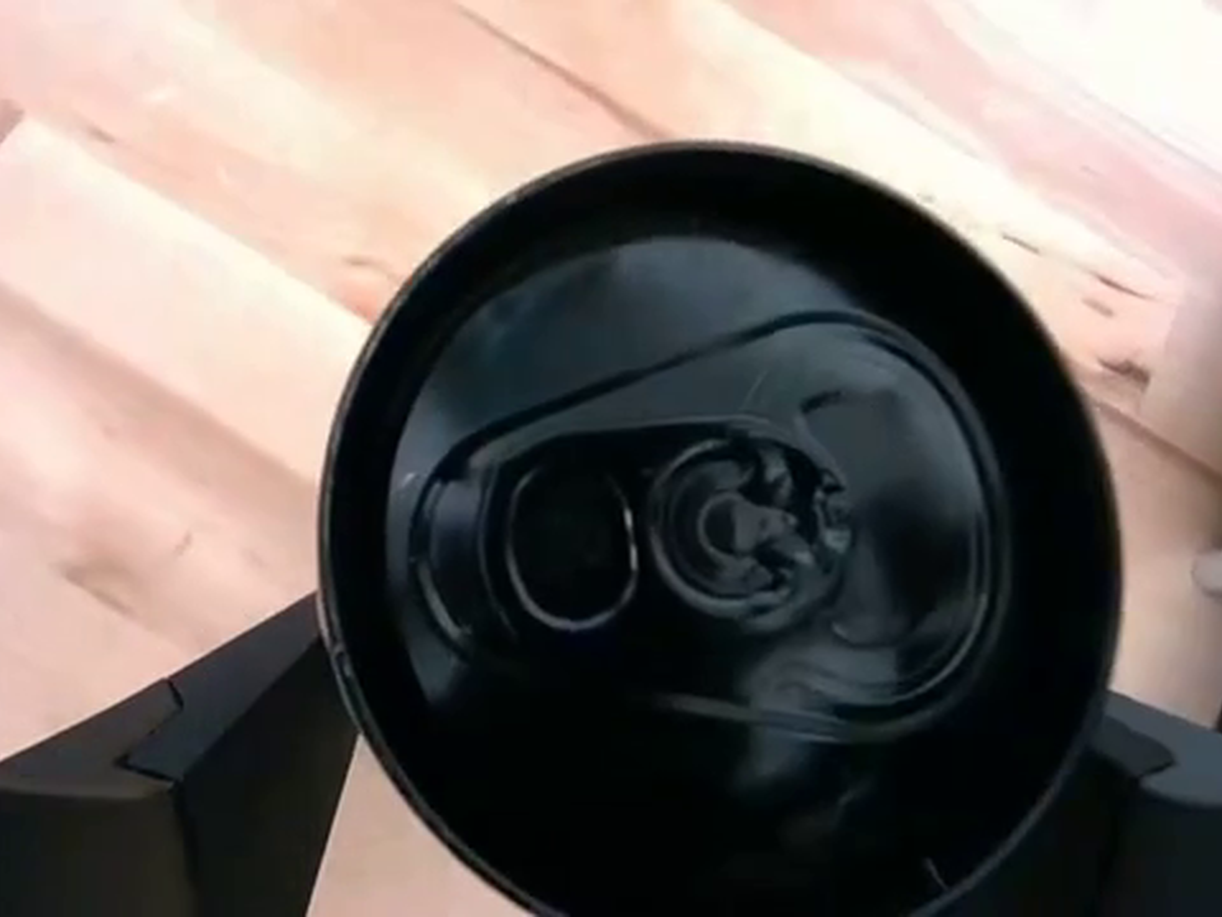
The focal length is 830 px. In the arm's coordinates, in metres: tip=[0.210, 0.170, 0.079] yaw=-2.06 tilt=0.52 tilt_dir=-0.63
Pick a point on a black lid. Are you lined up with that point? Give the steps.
Black lid: pixel (721, 520)
Where the gripper would land: (608, 604)
Error right in the picture ≈ 0.006 m
Error up in the picture ≈ 0.009 m
Picture right, in the arm's axes = (cos(yaw), sin(yaw)) = (cos(-2.06), sin(-2.06)) = (-0.470, -0.883)
Picture up, in the arm's axes = (-sin(yaw), cos(yaw)) = (0.883, -0.470)
Move = error right * picture right + error up * picture up = 0.006 * (-0.470, -0.883) + 0.009 * (0.883, -0.470) = (0.005, -0.010) m
Target = tip + move = (0.210, 0.170) + (0.005, -0.010) = (0.215, 0.160) m
Distance to move = sqrt(0.005^2 + (-0.010)^2) = 0.011 m
Lined up (within 0.02 m)? 0.011 < 0.02, so yes
